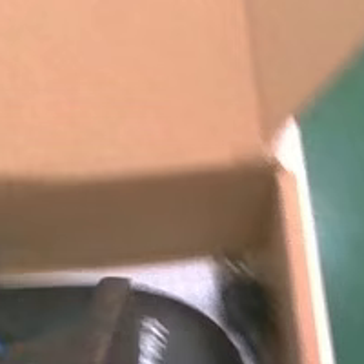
[request] Tell me if the spot at (143, 233) is nearer to the camera than 46 cm. (Y/N)
[reply] Y
[request] Estimate the true distance between the spot at (68, 113) and the spot at (259, 322). (in cm) Roughly is fine. Digits only.
[reply] 10
[request] What's the camera's distance to the spot at (41, 199)? (in cm) Roughly is fine. Digits only.
[reply] 26
[request] Depth of the spot at (68, 113) from the viewer? (in cm) Roughly is fine. Digits only.
[reply] 26
[request] From where this photo was taken, how far away is the spot at (259, 322)? (in cm) Roughly is fine. Digits only.
[reply] 28
